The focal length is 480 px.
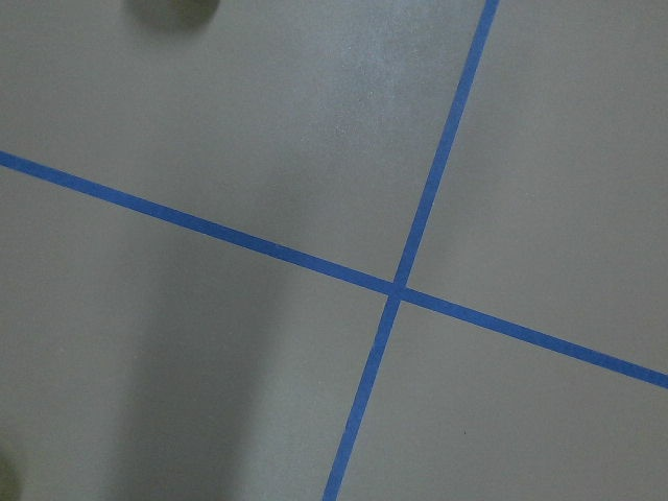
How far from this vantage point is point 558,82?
379mm

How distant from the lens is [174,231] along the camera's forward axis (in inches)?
14.00

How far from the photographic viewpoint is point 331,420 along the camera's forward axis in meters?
0.355

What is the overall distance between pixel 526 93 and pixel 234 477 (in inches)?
14.37

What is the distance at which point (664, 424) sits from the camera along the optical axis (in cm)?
36.9

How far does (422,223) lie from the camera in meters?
0.367

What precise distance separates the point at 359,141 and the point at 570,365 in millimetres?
235

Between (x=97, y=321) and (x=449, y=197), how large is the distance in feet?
0.906

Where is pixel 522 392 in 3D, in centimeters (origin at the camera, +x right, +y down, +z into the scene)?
(14.2, 10.9, 36.4)

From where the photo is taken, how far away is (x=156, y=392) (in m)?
0.348

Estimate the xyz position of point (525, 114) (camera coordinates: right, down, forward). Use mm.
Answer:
(150, -105, 376)

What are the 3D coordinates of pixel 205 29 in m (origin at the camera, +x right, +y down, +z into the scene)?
(-0.098, -0.166, 0.365)

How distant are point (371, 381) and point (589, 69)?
11.77 inches

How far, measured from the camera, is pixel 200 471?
34.7 cm

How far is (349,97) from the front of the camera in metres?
0.369

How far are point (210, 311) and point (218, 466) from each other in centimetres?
11.2

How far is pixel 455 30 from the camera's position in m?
0.377

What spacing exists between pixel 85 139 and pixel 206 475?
26.1 centimetres
